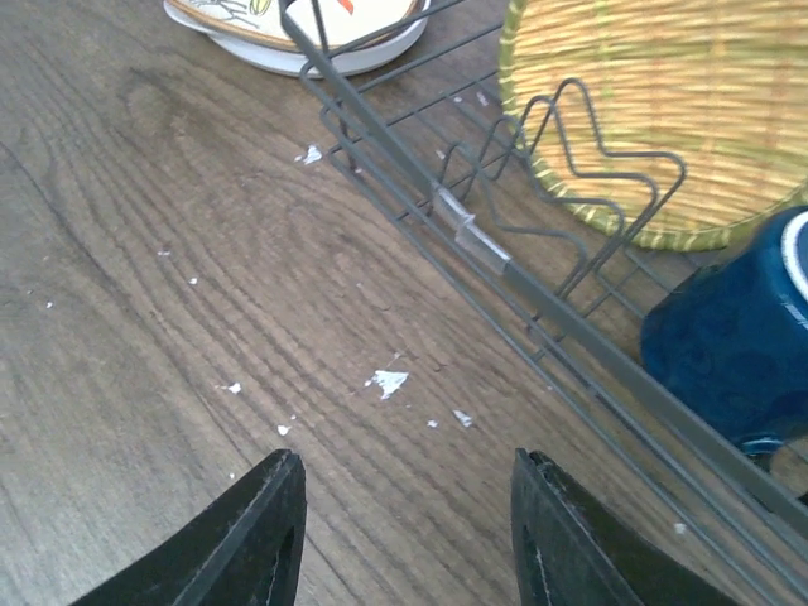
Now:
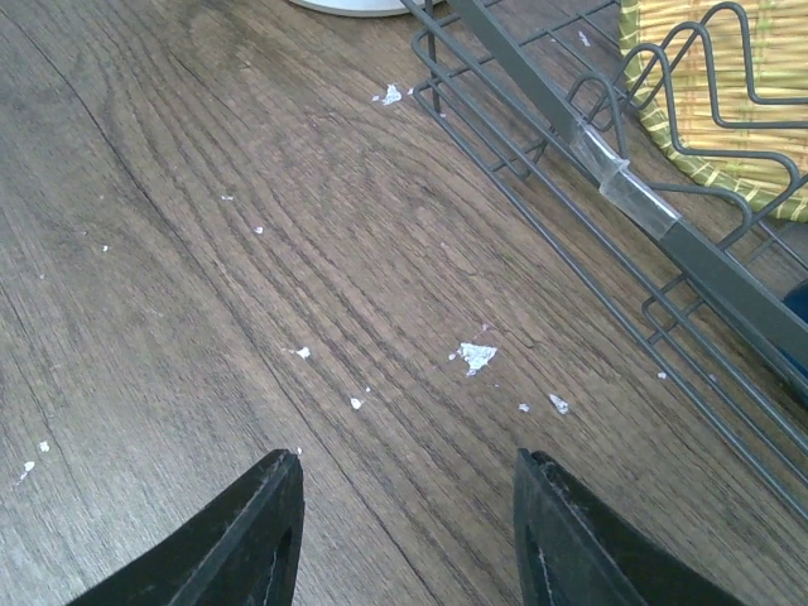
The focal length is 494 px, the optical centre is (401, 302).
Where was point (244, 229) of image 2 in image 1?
[179, 280]
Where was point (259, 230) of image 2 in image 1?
[193, 281]
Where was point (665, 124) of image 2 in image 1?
[548, 171]
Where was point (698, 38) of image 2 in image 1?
[561, 103]
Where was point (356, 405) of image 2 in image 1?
[283, 432]
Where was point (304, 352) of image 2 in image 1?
[236, 388]
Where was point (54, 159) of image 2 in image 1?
[0, 226]
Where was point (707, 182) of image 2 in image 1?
[586, 218]
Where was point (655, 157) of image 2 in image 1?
[545, 198]
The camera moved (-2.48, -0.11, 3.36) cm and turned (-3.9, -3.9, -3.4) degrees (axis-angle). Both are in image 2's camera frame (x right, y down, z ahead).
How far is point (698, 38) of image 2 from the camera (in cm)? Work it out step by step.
Same point in image 1: (561, 103)
Lens distortion: small
Corrected for the turn = (561, 103) rotated by (3.9, 3.9, 3.4) degrees = (618, 68)
Disparity in x = 618 - 698 = -80 px
Pixels from centre = 618 - 401 = 217 px
Depth = (focal length × move right - pixels from centre × move ahead) / disparity = (494 × (-2.48) - 217 × 3.36) / (-80) = (-1225.12 - 729.12) / (-80) = -1954.24 / (-80) = 24.4 cm
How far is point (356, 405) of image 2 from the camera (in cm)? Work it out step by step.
Same point in image 1: (283, 432)
Lens distortion: small
Corrected for the turn = (283, 432) rotated by (3.9, 3.9, 3.4) degrees = (313, 389)
Disparity in x = 313 - 356 = -43 px
Pixels from centre = 313 - 401 = -88 px
Depth = (focal length × move right - pixels from centre × move ahead) / disparity = (494 × (-2.48) - (-88) × 3.36) / (-43) = (-1225.12 - (-295.68)) / (-43) = -929.44 / (-43) = 21.6 cm
